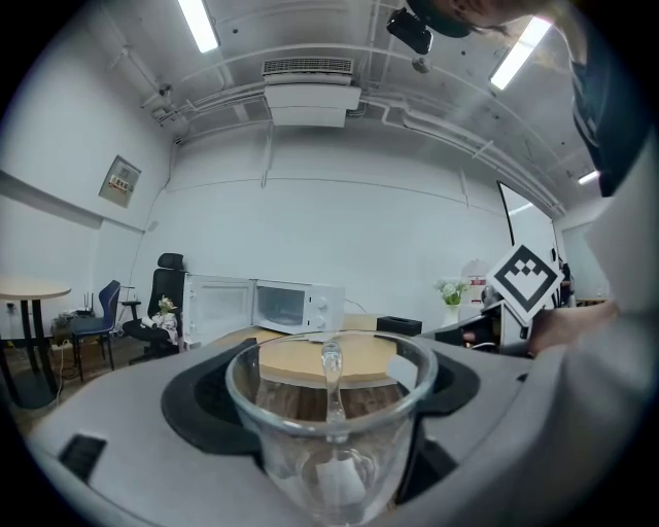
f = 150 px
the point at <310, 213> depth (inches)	63.6
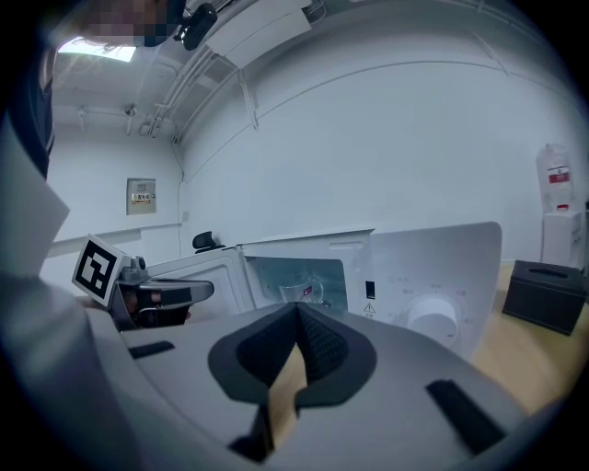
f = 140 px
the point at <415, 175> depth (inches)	26.4
